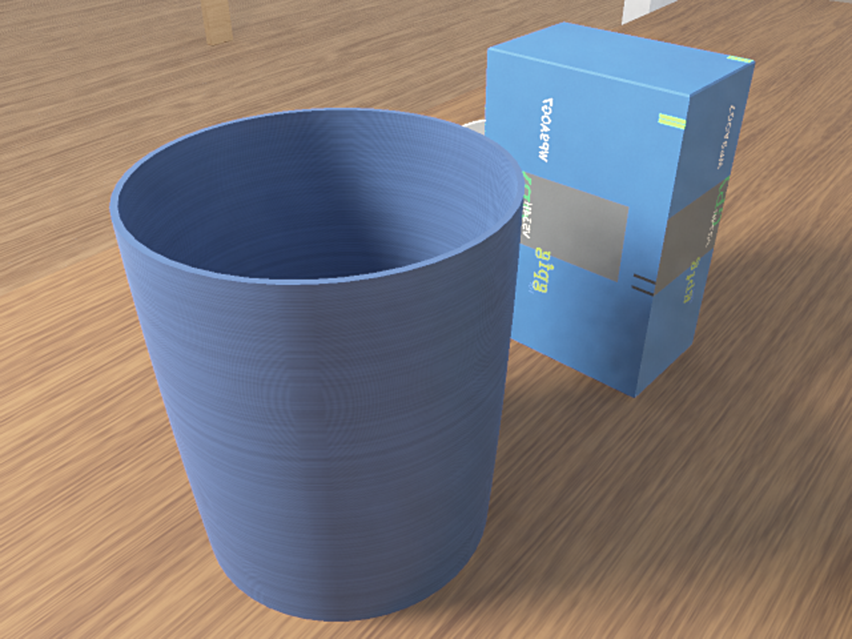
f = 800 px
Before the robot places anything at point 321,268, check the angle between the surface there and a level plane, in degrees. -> 88°
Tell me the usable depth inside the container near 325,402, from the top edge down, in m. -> 0.14m
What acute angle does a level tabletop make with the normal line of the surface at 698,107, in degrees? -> 0°
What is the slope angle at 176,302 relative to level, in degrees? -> 89°
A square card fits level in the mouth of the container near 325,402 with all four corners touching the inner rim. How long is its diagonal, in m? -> 0.12m
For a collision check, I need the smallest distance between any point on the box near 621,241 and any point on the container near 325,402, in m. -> 0.07m
